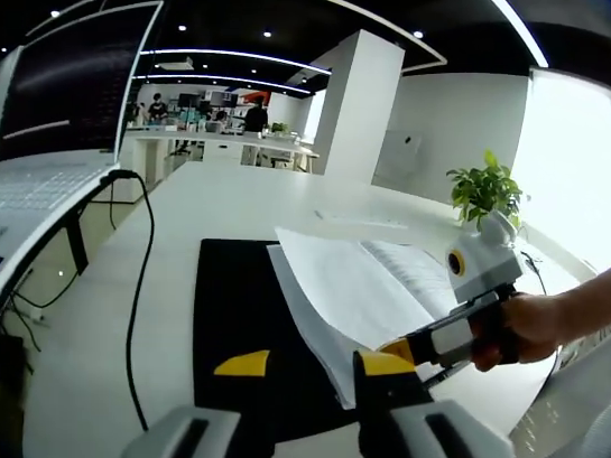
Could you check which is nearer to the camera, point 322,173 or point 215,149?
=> point 215,149
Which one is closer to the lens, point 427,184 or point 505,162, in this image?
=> point 505,162
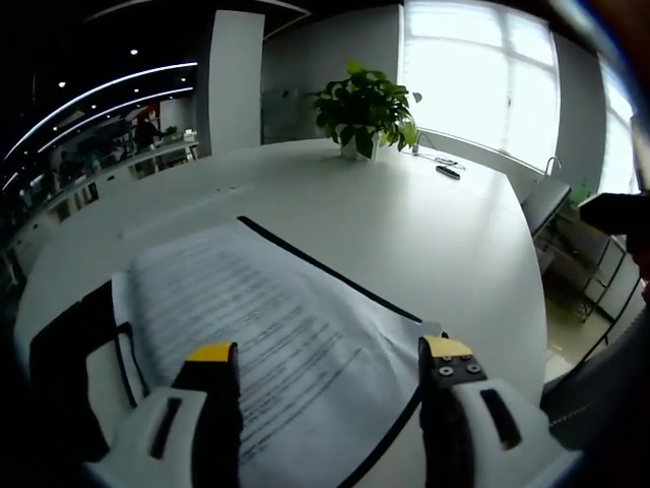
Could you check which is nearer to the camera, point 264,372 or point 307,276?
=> point 264,372
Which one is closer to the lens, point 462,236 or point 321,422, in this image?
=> point 321,422
